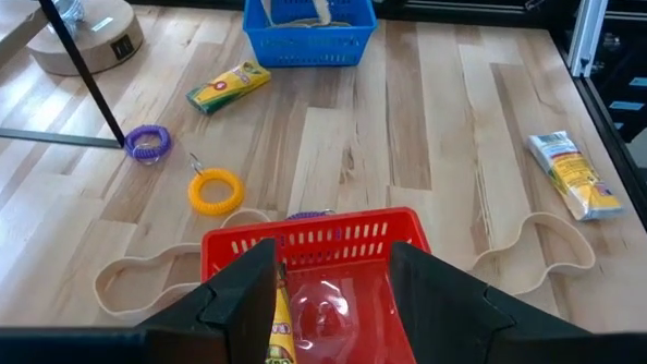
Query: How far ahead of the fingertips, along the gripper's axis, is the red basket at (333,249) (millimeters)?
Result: Around 149 millimeters
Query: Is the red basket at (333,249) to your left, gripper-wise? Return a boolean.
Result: False
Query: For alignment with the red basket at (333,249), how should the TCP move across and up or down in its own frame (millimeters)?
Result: Right 15 millimeters and down 75 millimeters
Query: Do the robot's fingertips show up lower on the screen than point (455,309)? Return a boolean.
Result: False
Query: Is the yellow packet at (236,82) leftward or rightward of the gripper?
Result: Left
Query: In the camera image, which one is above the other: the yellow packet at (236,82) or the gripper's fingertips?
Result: The yellow packet at (236,82)
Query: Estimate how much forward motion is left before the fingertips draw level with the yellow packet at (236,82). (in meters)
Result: Around 0.330 meters
